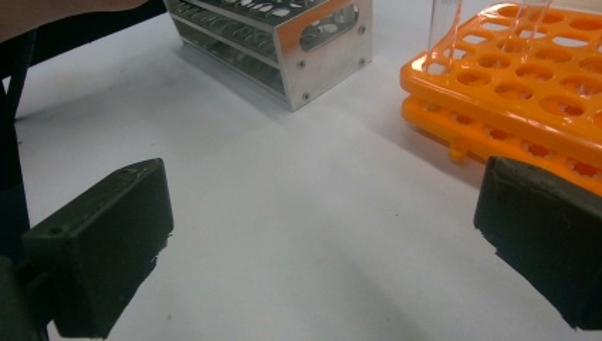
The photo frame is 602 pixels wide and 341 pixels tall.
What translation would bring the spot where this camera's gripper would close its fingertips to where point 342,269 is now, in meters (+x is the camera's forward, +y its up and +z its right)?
(0.053, -0.047, 0.014)

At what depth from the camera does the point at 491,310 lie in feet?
0.46

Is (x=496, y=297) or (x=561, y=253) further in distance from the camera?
(x=496, y=297)

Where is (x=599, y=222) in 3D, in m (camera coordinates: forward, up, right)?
(0.057, -0.010, 0.055)

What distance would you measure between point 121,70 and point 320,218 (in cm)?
34.5

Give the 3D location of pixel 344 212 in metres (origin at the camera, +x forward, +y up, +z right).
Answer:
(0.190, -0.026, 0.027)

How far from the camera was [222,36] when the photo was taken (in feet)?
0.98

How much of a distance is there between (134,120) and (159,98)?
36 millimetres

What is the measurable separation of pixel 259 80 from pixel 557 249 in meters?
0.27

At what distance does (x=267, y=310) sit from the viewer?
15.7 centimetres

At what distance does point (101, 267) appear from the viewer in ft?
0.20

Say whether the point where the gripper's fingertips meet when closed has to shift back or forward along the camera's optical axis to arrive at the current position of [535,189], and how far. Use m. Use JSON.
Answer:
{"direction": "back", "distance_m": 0.045}

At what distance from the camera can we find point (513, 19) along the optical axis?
0.22m

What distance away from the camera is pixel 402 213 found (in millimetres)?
182

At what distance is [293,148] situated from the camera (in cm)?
23.7

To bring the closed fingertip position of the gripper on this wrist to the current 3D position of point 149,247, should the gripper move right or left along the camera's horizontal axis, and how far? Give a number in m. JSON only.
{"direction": "left", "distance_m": 0.047}

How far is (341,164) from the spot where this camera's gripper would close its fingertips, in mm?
108

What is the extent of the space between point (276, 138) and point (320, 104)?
0.05 metres

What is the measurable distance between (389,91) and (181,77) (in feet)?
0.75

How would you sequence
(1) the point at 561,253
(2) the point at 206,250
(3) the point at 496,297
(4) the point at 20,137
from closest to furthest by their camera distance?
(1) the point at 561,253, (3) the point at 496,297, (2) the point at 206,250, (4) the point at 20,137

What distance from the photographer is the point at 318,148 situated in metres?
0.23

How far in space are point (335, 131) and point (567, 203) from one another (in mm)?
186

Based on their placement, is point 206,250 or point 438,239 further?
point 206,250

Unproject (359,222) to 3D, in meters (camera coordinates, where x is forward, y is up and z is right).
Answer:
(0.183, -0.031, 0.035)

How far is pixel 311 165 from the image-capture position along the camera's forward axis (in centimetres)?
22.2

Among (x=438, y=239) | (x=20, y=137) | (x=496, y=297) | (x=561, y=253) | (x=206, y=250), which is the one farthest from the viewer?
(x=20, y=137)
